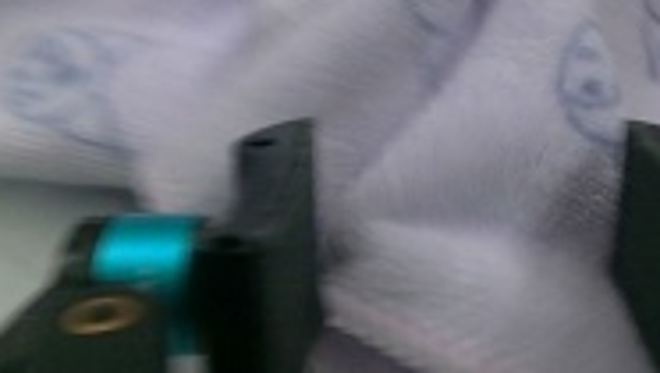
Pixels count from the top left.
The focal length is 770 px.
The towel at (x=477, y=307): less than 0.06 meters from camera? no
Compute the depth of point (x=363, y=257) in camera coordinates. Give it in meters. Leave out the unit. 0.106
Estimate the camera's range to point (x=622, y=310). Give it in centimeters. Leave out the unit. 10.6
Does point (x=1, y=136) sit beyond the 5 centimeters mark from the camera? yes
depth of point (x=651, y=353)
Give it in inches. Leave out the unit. 3.7
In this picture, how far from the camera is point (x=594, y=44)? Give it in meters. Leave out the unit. 0.126
